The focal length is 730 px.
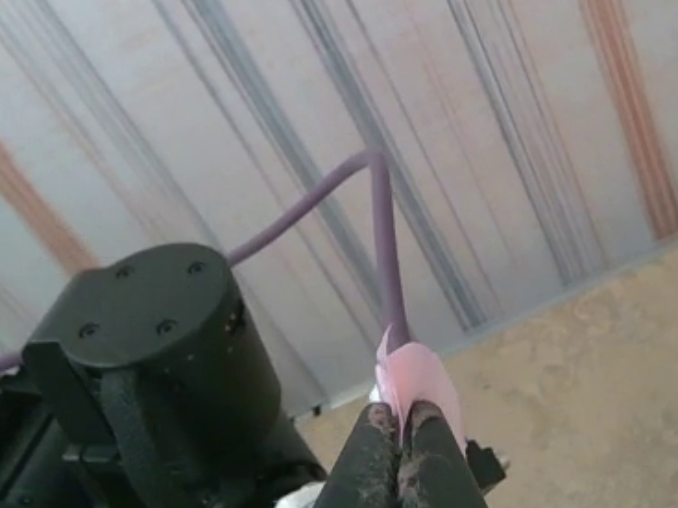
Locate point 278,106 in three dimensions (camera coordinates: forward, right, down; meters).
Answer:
(0.626, -0.052, -0.128)

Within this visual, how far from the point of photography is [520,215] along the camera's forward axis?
0.705 m

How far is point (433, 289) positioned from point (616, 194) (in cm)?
20.5

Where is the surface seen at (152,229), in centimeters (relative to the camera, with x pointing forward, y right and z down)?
(68.1, -17.0, -2.3)

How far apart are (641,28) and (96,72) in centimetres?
46.8

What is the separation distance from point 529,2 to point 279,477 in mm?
475

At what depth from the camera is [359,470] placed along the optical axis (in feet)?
0.254

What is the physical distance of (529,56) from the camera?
24.35 inches

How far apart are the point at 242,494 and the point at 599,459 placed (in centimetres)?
36.1

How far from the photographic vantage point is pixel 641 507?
493 mm

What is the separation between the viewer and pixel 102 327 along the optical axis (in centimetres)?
23.2

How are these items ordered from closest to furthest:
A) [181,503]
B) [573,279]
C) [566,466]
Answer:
[181,503] → [566,466] → [573,279]

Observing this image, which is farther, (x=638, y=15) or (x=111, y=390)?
(x=638, y=15)

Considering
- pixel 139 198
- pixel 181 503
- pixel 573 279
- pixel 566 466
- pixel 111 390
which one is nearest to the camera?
pixel 111 390

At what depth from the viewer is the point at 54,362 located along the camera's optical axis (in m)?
0.240

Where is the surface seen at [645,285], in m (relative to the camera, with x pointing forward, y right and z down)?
(0.635, 0.274, 0.028)

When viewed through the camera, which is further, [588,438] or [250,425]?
[588,438]

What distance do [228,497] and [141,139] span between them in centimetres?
43.7

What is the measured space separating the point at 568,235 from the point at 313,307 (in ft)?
0.876

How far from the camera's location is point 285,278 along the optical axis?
28.42 inches

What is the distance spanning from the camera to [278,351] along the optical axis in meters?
0.770

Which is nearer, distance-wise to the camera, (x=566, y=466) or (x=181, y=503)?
(x=181, y=503)

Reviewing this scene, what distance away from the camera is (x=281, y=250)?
2.313 ft
